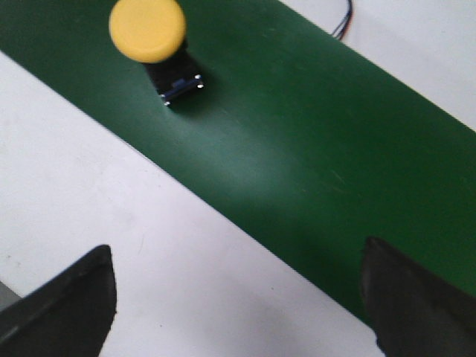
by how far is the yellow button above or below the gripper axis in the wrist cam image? Up: 7.2cm
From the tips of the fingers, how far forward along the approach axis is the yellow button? 7.4cm
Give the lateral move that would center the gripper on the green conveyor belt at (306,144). Right: 4.5cm
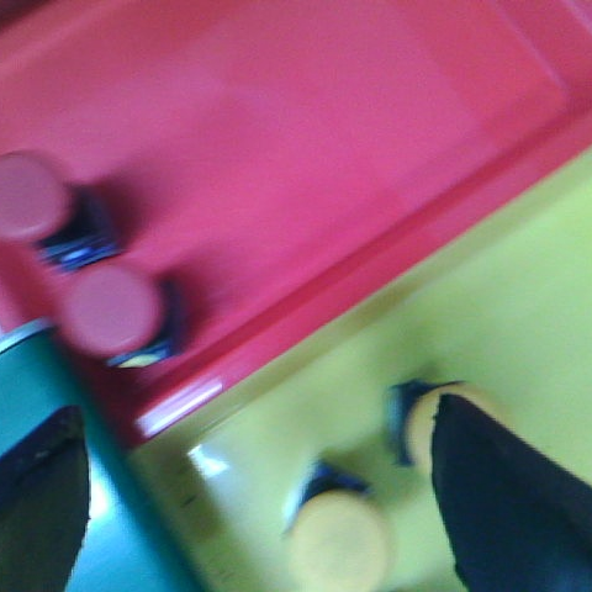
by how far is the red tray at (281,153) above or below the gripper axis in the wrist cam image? Up: 2.1cm
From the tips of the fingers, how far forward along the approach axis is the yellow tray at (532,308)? 18.6cm
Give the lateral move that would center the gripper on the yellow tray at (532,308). Right: 13.5cm
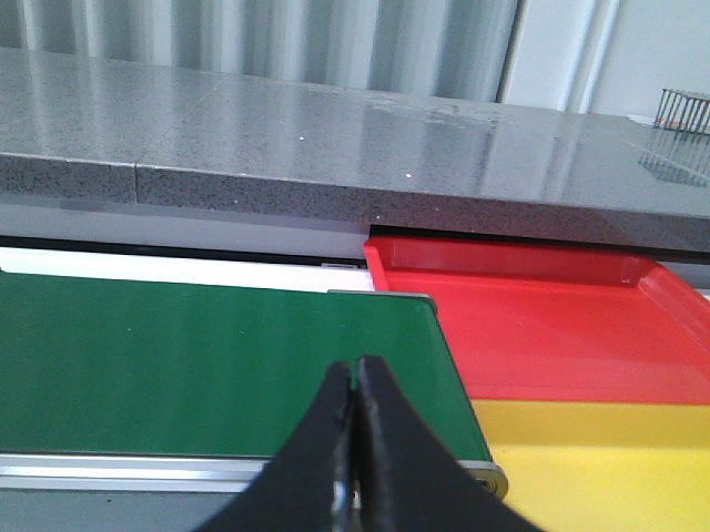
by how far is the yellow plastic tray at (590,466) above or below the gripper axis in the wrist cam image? Down: 18.3cm
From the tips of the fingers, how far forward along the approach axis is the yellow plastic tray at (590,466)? 18.8cm
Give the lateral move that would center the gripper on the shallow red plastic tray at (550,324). Right: 17.9cm
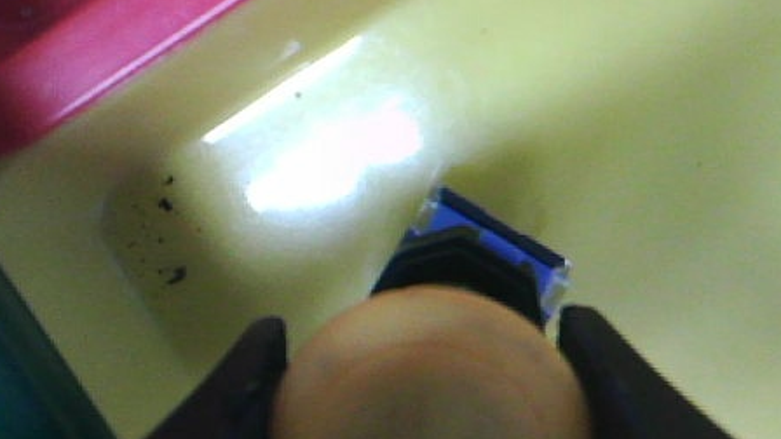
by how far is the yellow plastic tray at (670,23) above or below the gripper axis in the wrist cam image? Up: 3.4cm
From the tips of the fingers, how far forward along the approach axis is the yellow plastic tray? 7.2cm
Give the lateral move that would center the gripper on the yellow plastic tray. Right: 4.7cm
